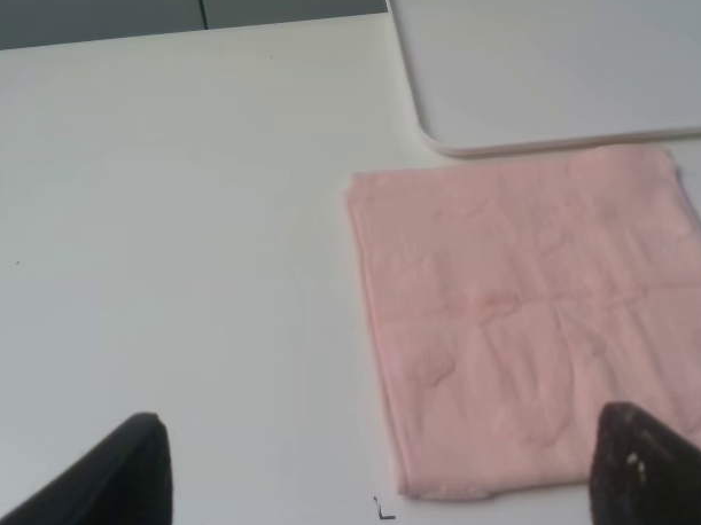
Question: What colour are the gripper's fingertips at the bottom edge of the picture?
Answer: Black

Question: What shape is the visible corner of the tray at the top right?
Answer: Rounded

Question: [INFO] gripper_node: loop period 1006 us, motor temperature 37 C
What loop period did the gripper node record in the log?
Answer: The gripper node recorded a loop period of 1006 us.

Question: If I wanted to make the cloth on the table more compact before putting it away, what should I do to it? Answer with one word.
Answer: Fold

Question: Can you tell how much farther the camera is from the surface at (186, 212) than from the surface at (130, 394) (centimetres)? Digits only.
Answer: 9.2

